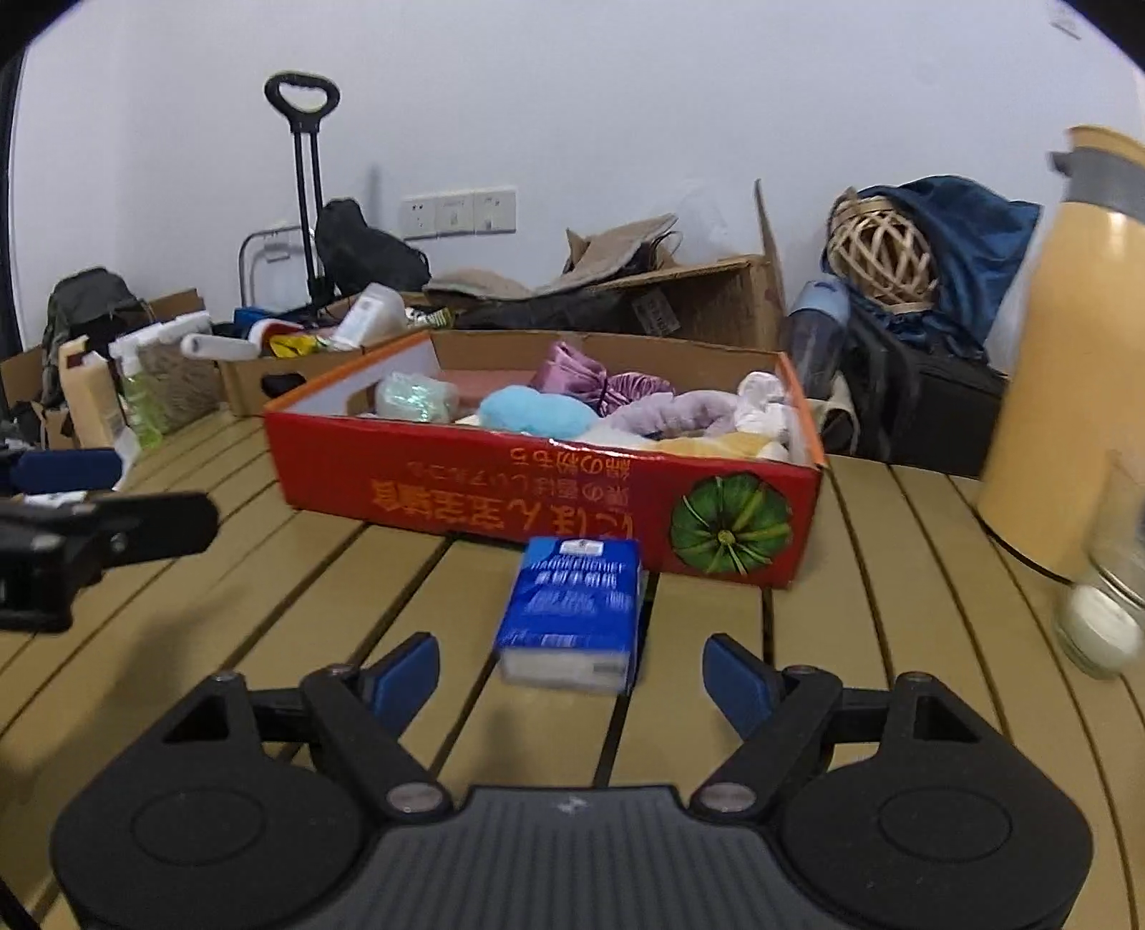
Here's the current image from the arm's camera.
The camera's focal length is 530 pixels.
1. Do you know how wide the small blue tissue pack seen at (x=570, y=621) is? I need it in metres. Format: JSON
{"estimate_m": 0.053}
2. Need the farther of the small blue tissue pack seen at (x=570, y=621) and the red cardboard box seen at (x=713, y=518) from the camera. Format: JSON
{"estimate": "red cardboard box"}
